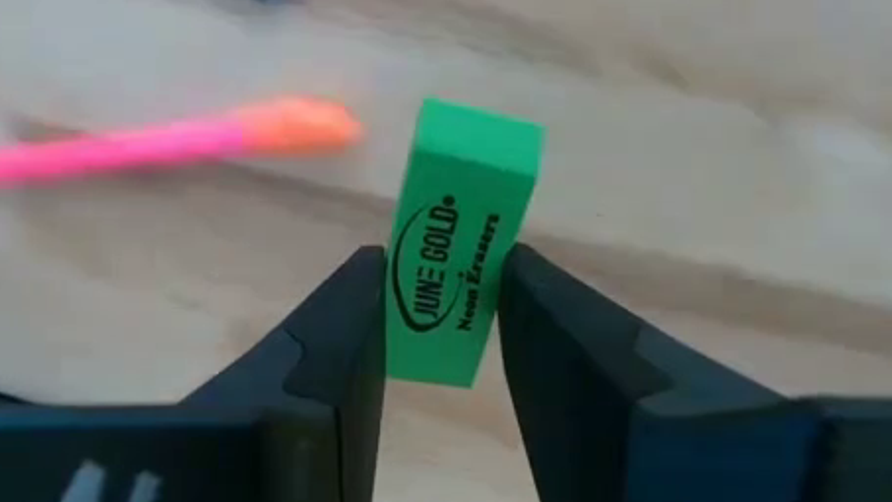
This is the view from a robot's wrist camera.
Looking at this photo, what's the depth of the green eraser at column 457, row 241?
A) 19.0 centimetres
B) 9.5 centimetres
B
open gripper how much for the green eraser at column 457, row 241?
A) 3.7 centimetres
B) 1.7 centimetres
B
